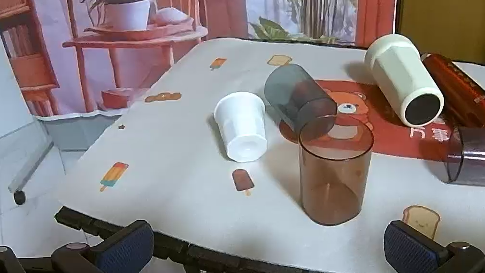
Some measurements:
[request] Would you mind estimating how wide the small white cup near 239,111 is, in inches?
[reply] Approximately 2.1 in.
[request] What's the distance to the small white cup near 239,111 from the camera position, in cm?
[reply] 42.7 cm.
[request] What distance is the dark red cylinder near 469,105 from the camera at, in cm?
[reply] 43.9 cm from the camera.
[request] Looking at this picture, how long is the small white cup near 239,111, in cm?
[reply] I'd say 8.6 cm.
